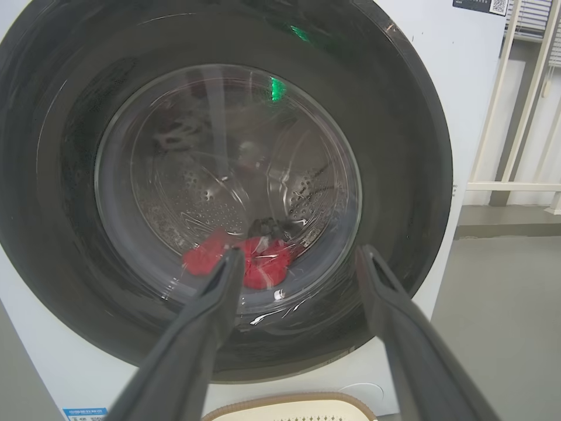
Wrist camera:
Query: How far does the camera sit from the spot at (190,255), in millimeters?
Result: 445 mm.
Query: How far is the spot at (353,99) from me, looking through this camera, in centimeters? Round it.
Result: 28 cm.
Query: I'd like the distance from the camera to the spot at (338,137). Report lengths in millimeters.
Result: 330 mm.
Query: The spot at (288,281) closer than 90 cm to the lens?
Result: Yes.
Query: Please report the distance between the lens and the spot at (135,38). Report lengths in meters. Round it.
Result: 0.25 m.
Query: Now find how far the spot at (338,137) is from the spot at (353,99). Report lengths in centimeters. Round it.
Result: 6 cm.
